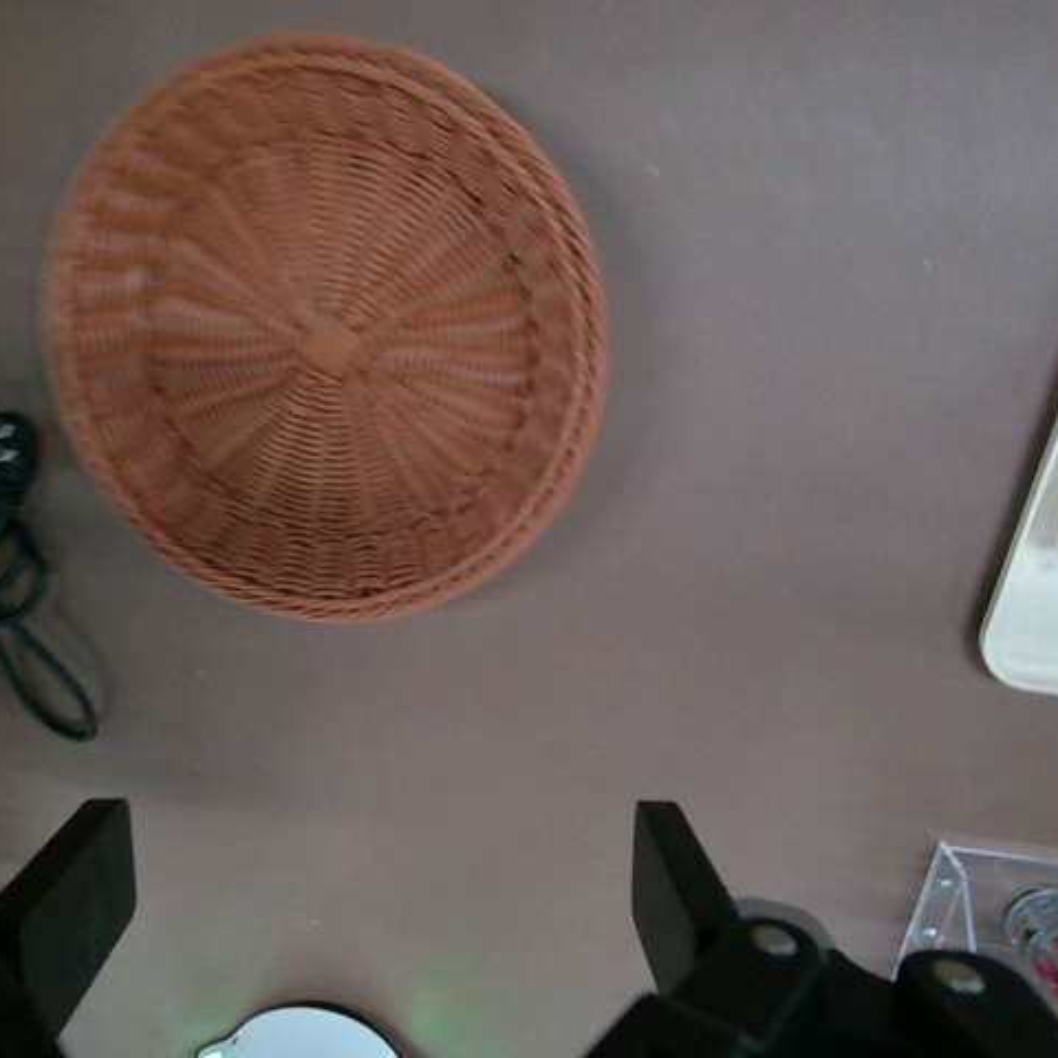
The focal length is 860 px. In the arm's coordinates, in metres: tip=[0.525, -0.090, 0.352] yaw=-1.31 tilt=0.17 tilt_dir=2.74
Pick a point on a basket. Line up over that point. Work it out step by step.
Basket: pixel (327, 353)
Spot straight below the gripper: (492, 456)
Offset right in the image ≈ -0.092 m
Offset up in the image ≈ 0.057 m
Image right, in the arm's axes = (cos(yaw), sin(yaw)) = (cos(-1.31), sin(-1.31)) = (0.258, -0.966)
Image up, in the arm's axes = (-sin(yaw), cos(yaw)) = (0.966, 0.258)
Move = offset right · image right + offset up · image up = -0.092 · (0.258, -0.966) + 0.057 · (0.966, 0.258) = (0.031, 0.104) m
Goal = tip + move = (0.525, -0.090) + (0.031, 0.104) = (0.556, 0.014) m
Length of the move = √(0.031² + 0.104²) = 0.109 m
Lined up already (within 0.02 m)? 0.109 ≥ 0.02, so no
